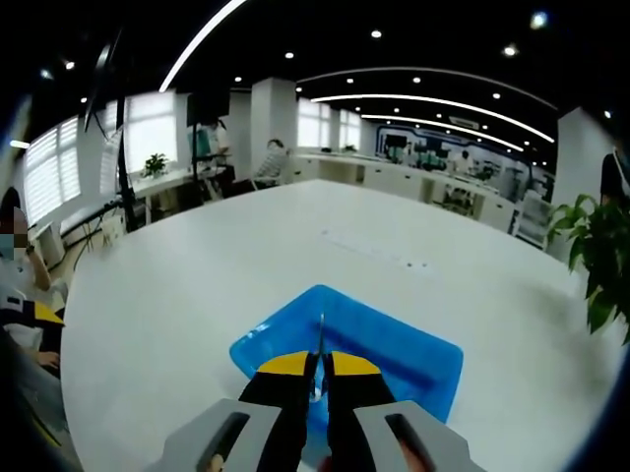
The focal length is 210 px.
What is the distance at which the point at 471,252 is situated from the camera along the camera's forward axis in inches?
16.63

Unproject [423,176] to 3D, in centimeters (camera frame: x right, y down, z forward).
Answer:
(122.7, -86.9, 207.8)

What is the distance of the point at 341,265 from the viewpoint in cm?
35.5

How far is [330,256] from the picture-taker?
14.95 inches

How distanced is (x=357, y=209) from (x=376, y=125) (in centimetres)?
568.3

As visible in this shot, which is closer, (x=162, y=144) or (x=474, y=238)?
(x=474, y=238)

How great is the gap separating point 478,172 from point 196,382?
5107 mm

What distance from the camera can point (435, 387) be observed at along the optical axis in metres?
0.145

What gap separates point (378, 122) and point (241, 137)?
3649mm

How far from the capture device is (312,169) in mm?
3092

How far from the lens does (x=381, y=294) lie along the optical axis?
291 millimetres

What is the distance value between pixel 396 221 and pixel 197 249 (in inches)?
20.16

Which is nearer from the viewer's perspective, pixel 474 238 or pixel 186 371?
pixel 186 371

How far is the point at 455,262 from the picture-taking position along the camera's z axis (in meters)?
0.376

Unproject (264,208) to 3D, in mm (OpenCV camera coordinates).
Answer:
(-162, -130, 611)

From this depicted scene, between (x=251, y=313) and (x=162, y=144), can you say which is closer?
(x=251, y=313)

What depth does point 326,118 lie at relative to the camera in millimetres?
4745

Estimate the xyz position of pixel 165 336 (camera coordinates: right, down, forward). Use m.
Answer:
(-0.187, 0.105, 0.191)

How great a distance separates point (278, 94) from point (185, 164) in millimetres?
2301

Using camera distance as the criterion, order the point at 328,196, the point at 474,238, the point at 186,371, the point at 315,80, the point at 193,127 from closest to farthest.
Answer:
the point at 186,371
the point at 474,238
the point at 328,196
the point at 193,127
the point at 315,80

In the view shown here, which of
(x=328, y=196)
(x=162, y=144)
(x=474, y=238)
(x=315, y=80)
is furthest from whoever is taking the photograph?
(x=315, y=80)

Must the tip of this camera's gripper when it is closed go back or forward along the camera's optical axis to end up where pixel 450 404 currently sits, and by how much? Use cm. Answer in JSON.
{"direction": "back", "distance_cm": 2.9}

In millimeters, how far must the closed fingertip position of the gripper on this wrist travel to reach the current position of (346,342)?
96

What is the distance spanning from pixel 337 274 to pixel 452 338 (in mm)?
200

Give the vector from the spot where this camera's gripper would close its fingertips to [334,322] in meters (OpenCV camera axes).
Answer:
(0.014, 0.015, 0.092)

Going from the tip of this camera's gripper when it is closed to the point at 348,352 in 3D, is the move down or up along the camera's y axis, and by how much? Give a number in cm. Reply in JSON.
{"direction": "down", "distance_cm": 4.6}

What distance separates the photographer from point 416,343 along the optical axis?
165mm
